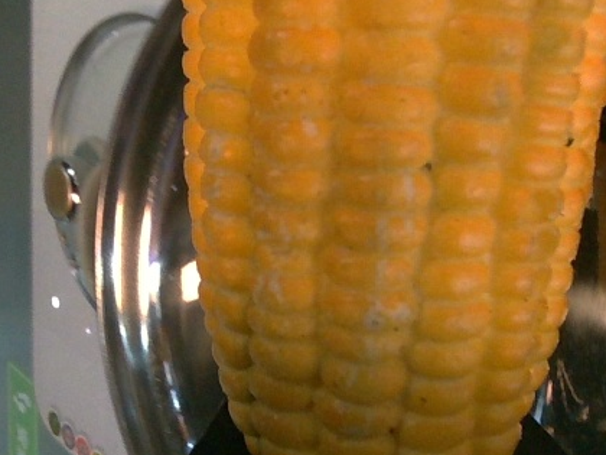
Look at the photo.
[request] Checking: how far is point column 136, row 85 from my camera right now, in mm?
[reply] ~189 mm.
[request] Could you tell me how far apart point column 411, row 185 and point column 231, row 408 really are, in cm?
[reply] ~3.4 cm.
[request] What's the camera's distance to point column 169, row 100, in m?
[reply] ~0.188 m.
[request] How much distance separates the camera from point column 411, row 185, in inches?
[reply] ~2.1 in.
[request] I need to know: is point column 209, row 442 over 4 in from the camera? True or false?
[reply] False.
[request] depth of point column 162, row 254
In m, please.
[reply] ~0.206 m.
